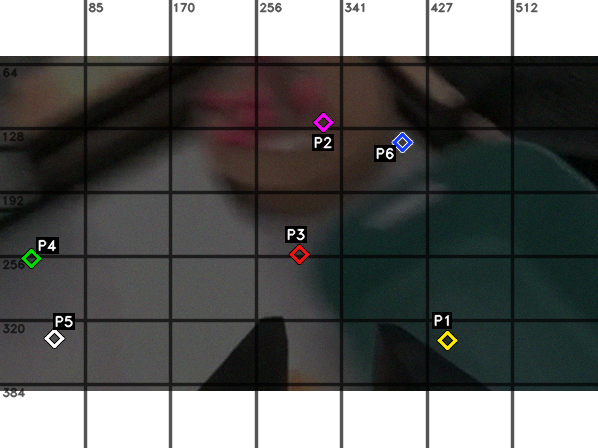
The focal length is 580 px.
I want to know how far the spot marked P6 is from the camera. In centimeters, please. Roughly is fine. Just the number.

44

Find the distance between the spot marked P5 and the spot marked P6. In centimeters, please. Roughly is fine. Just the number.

29

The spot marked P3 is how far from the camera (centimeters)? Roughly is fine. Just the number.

40

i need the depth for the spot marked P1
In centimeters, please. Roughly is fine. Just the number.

35

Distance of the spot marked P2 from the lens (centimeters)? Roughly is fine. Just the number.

41

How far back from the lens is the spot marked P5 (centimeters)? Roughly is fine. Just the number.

40

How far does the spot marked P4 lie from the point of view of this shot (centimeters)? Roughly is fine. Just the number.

44

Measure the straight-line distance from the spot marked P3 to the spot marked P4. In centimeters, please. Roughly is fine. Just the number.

21

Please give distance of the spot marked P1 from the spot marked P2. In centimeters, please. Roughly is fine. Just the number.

17

